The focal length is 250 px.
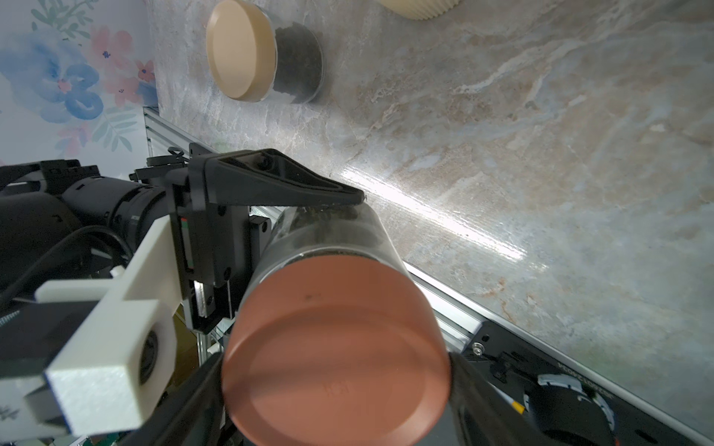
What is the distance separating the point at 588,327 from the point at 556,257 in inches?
2.90

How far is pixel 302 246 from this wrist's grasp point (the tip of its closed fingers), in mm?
45

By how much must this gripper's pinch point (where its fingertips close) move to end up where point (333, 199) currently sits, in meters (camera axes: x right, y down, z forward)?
(-0.005, -0.063, 0.038)

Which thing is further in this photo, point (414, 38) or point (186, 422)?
point (414, 38)

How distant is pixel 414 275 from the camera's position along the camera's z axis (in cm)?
33.9

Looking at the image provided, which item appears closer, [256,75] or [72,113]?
[256,75]

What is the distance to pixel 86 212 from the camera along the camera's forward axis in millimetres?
161

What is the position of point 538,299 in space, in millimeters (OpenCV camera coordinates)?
(209, 75, 264)

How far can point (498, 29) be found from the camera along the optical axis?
220 millimetres

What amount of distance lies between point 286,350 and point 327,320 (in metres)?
0.016

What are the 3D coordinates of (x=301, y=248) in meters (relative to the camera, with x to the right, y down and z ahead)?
(-0.016, 0.009, 0.097)

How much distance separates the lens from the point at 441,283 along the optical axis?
0.320m

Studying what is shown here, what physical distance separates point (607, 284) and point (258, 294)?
1.024 feet

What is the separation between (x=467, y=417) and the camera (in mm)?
80

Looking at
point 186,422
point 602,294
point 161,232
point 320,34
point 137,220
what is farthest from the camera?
point 320,34

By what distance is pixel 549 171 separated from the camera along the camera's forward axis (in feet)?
0.753

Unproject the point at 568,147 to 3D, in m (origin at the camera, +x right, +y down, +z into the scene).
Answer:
(0.199, -0.062, 0.218)

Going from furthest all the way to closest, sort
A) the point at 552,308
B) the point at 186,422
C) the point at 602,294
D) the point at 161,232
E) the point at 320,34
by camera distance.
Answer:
the point at 320,34, the point at 552,308, the point at 602,294, the point at 161,232, the point at 186,422

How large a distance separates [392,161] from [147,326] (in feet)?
0.914

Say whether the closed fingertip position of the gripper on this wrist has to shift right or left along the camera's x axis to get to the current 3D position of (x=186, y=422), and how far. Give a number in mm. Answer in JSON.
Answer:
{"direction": "left", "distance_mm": 44}

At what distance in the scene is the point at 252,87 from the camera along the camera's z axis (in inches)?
9.93

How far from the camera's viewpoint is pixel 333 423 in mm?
86

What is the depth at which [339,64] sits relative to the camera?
0.310m

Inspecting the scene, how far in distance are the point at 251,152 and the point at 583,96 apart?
264 mm

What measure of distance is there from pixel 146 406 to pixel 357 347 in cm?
7.3

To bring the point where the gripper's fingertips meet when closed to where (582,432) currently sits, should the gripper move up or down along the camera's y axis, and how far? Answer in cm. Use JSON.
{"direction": "down", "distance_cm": 11.9}

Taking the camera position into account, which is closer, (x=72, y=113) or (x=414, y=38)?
(x=414, y=38)
